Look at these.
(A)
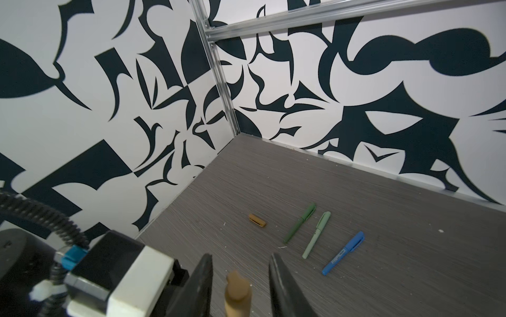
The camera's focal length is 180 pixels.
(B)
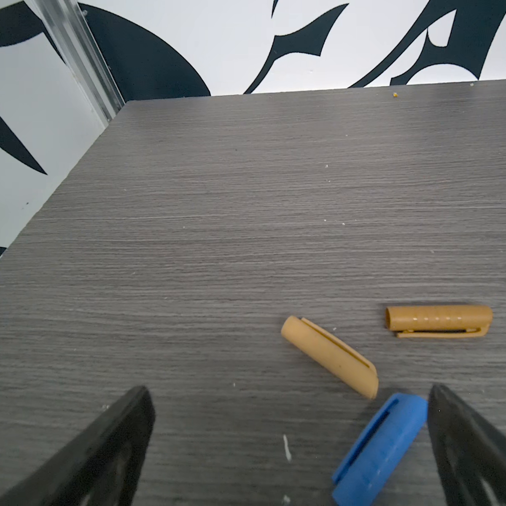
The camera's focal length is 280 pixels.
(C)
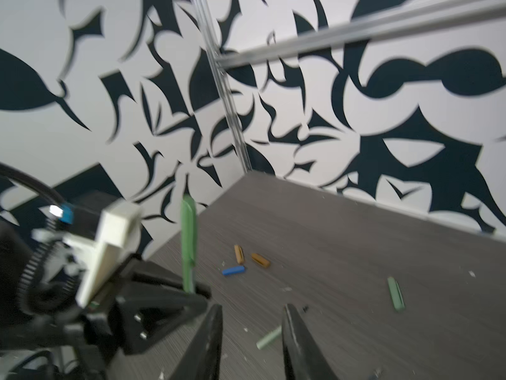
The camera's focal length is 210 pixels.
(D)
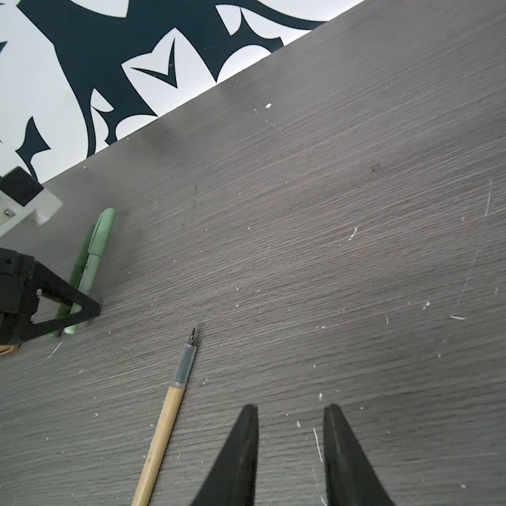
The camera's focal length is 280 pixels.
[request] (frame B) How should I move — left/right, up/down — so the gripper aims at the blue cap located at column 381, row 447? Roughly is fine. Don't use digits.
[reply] two inches right, two inches down
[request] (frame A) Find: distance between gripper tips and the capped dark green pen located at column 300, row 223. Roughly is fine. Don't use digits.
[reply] seventeen inches
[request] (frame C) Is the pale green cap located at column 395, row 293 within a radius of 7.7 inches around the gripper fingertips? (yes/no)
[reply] no
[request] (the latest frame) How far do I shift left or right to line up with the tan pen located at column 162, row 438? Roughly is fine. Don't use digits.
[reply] four inches left
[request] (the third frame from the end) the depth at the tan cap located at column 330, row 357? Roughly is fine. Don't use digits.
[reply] six inches
